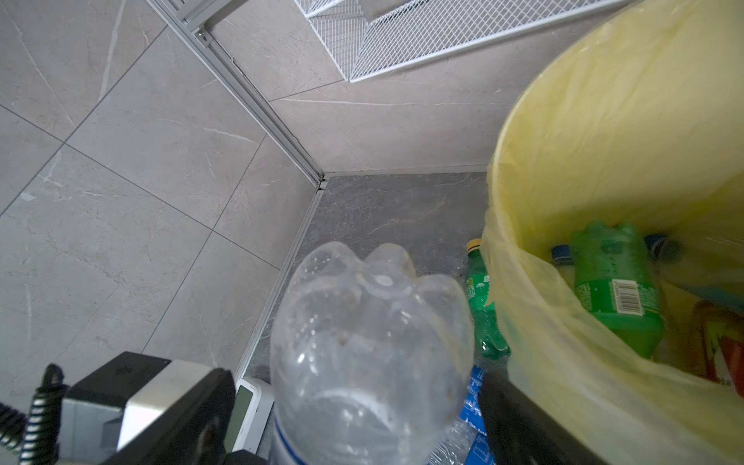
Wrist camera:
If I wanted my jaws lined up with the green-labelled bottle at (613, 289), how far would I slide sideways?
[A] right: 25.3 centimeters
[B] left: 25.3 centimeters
[A]
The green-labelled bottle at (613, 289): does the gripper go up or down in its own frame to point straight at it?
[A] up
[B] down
[B]
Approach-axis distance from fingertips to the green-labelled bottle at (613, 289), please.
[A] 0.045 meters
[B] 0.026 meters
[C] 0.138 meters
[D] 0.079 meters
[C]
